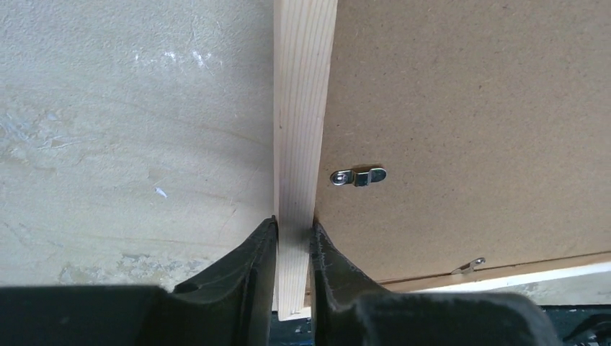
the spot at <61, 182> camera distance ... 155mm
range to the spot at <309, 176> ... 123mm
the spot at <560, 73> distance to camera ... 116mm
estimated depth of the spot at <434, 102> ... 115mm
